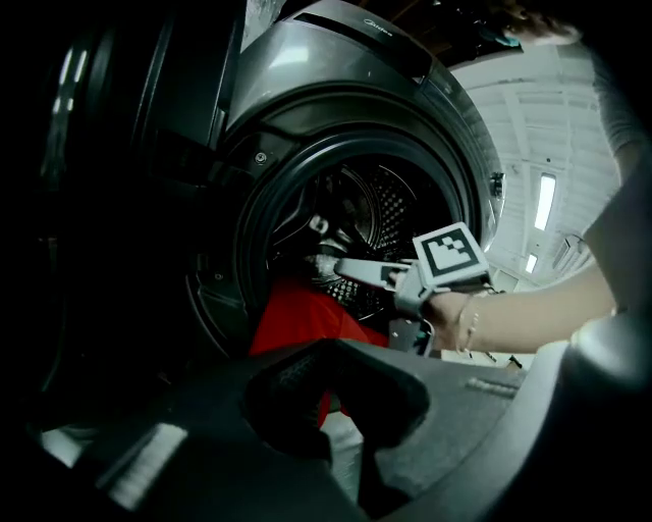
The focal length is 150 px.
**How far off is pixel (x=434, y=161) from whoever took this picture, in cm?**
The camera is 16.5 centimeters from pixel (x=434, y=161).

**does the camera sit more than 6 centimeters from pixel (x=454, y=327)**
yes

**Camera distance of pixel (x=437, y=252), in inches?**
It's roughly 5.5 inches from the lens.

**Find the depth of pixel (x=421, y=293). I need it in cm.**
The depth is 13.5 centimeters.

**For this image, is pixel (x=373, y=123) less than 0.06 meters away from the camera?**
no

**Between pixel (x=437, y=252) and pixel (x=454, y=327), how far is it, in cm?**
Roughly 7.7 centimeters in a straight line.

